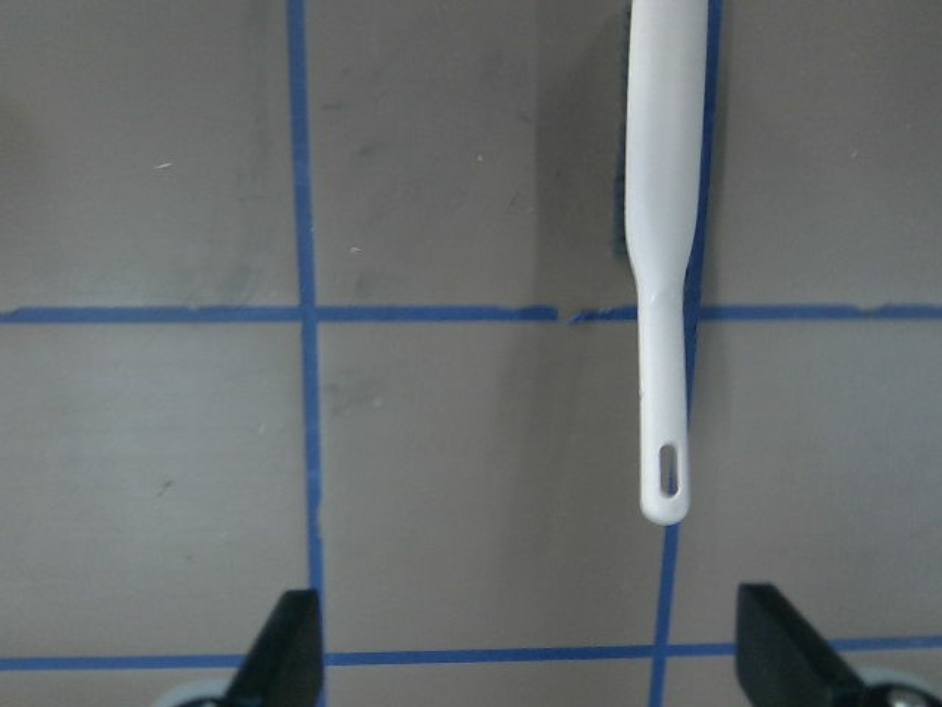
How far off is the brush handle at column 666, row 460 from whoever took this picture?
It's roughly 37.1 centimetres from the lens.
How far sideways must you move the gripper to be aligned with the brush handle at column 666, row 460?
Close to 9.0 centimetres right.
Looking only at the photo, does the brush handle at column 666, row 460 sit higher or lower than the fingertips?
The brush handle at column 666, row 460 is higher in the photo.
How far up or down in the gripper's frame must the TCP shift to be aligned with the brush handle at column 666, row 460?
Go 2.1 centimetres down.
